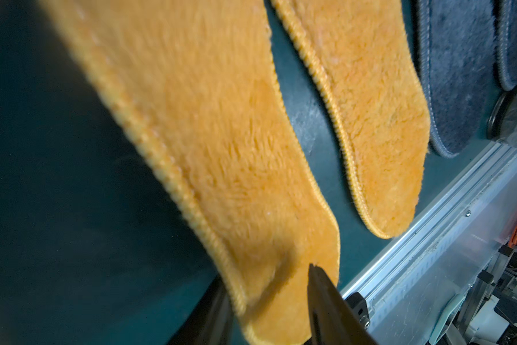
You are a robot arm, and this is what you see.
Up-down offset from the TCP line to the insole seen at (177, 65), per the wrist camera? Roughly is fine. 0.09 m up.
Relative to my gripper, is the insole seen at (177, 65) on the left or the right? Left.
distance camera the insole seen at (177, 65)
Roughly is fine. 0.06 m.
